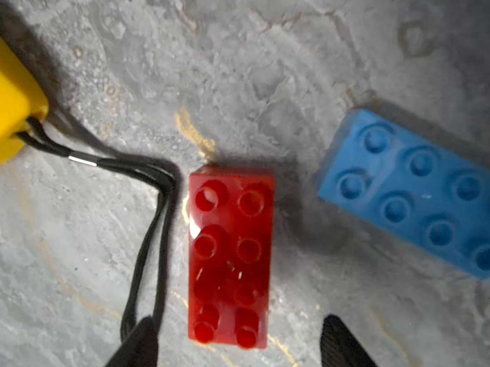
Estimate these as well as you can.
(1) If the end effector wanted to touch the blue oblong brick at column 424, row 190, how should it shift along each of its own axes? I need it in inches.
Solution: 2.4 to the right, 1.4 up, 1.0 forward
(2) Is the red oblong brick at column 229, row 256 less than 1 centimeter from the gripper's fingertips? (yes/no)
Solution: No
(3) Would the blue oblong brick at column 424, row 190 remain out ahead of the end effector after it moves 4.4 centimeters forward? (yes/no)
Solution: No
